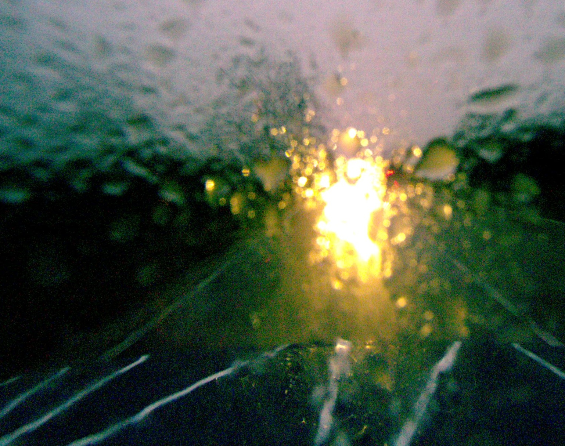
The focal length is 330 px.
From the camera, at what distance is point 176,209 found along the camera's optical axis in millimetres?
12993

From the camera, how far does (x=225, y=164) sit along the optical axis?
1759cm

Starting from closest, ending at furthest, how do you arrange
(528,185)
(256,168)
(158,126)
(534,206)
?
1. (158,126)
2. (534,206)
3. (528,185)
4. (256,168)

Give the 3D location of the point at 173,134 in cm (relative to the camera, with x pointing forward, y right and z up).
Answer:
(1179, -356, 299)

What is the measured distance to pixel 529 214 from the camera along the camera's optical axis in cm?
994

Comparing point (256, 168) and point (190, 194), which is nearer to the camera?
point (190, 194)

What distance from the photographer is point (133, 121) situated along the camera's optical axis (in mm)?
10521

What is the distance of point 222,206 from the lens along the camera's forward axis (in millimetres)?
15842

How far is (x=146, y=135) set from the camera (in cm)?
1110

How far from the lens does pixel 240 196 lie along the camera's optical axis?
18.3 meters

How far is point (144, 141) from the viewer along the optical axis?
10551 mm

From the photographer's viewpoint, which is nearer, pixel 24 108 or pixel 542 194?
pixel 24 108

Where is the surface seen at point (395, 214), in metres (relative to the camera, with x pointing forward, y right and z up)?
(11.85, 4.16, 0.25)

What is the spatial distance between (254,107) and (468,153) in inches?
752

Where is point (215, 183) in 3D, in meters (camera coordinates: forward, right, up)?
(14.91, -2.75, 1.73)

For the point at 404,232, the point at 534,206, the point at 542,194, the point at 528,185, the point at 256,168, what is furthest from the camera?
the point at 256,168

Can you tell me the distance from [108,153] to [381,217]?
8849 mm

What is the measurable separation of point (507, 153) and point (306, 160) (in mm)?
30038

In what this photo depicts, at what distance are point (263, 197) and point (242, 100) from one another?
6684 mm

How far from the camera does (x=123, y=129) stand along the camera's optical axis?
404 inches

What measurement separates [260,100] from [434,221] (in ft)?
61.7

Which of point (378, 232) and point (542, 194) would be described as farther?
point (542, 194)

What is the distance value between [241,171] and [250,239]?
11.9 meters
